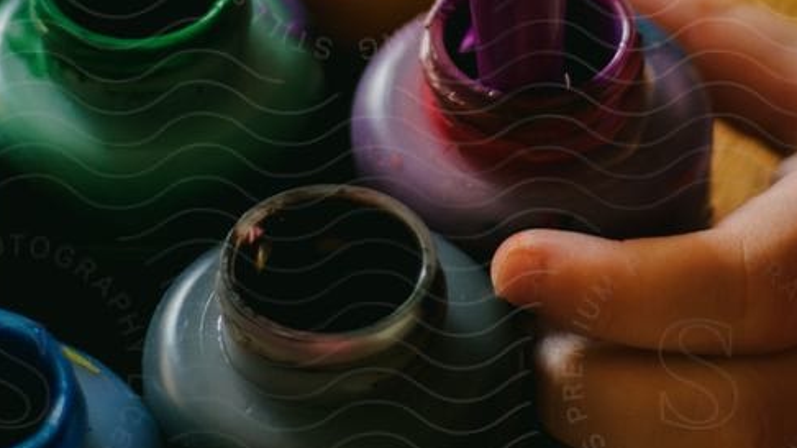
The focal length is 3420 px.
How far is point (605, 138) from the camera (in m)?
0.425
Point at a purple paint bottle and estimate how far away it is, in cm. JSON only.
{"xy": [538, 130], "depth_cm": 42.3}
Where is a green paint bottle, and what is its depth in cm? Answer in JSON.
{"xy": [138, 114], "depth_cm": 43.2}
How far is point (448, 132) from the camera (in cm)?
42.6
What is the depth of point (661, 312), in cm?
42.2
